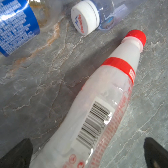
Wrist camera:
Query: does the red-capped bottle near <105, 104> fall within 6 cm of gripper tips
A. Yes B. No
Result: A
